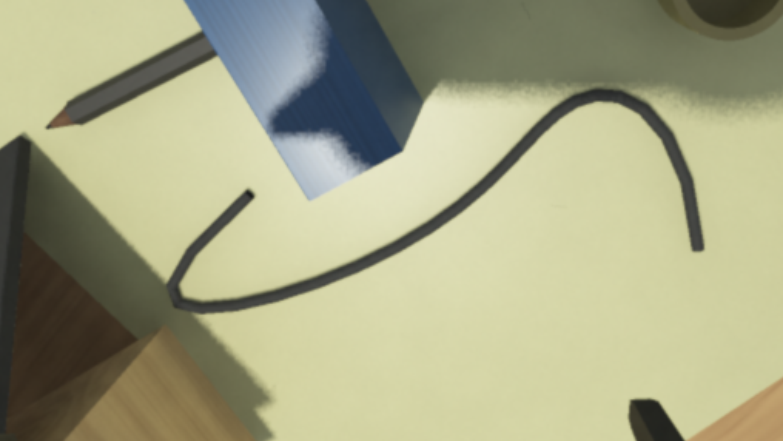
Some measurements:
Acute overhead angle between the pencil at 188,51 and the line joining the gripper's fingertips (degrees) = 24
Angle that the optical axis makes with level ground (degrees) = 70
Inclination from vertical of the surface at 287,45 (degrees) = 90
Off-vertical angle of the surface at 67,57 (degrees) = 90
